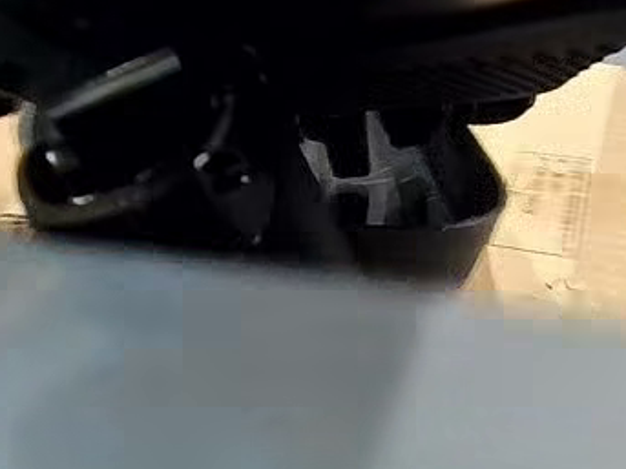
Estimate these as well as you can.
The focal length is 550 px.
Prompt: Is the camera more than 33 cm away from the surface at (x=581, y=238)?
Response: no

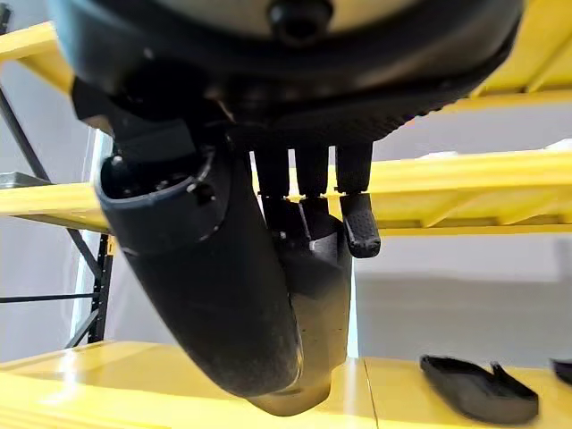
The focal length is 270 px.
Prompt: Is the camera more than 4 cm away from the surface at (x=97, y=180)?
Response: yes

